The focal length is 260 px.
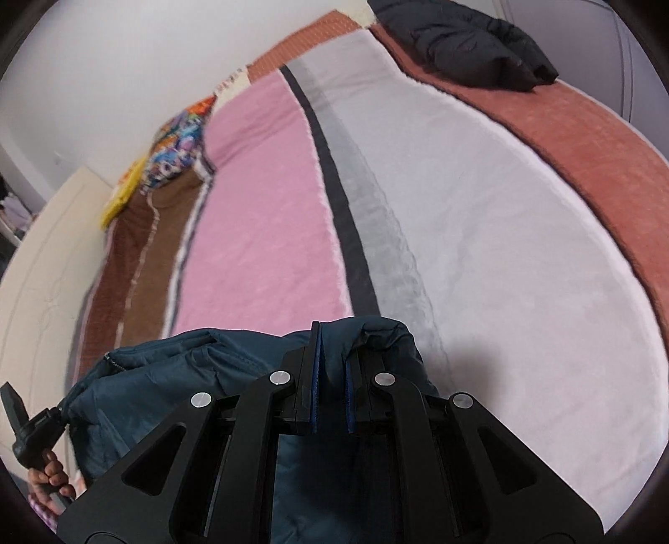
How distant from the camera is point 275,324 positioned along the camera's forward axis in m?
0.305

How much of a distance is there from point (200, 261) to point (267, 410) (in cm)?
48.0

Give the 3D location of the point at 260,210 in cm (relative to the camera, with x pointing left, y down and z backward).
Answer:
(13.9, -10.9, -46.0)

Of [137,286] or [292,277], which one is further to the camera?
[137,286]

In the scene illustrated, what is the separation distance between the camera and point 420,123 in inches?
16.01

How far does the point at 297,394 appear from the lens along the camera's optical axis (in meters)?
0.074

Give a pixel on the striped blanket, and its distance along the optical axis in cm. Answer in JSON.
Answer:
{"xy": [460, 209], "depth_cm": 28.0}

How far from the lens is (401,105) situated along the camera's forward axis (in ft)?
1.542

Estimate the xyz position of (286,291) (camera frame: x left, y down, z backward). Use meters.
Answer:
(0.063, 0.030, -0.328)

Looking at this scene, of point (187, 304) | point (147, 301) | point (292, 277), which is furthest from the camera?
point (147, 301)

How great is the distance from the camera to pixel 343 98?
607mm

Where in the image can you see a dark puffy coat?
[464, 37]

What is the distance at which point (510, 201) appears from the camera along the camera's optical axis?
25.2 cm

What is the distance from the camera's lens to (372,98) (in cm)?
54.3

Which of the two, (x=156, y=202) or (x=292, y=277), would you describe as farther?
(x=156, y=202)

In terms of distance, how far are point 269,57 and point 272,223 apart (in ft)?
2.496

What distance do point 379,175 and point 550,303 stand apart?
11.69 inches

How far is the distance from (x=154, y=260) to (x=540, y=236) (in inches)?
33.89

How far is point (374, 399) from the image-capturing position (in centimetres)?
7.4
